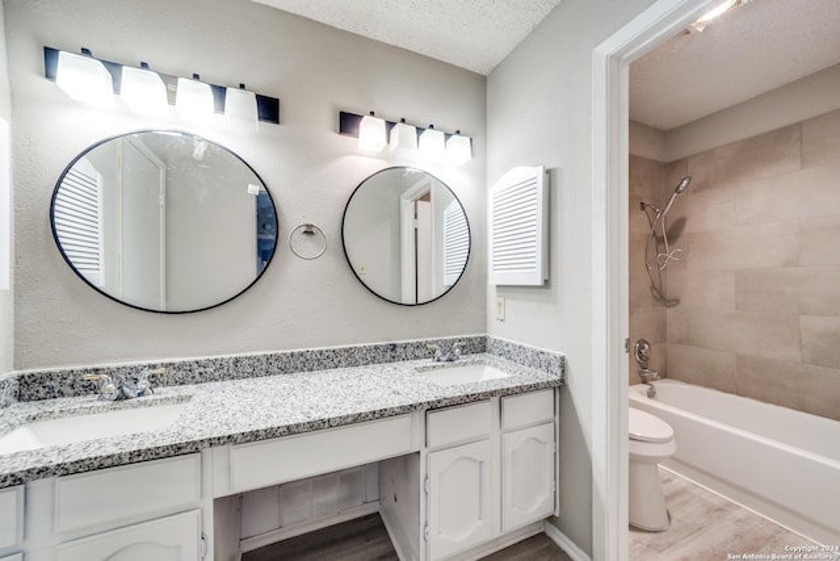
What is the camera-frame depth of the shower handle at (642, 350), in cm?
246.9
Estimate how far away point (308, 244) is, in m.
1.524
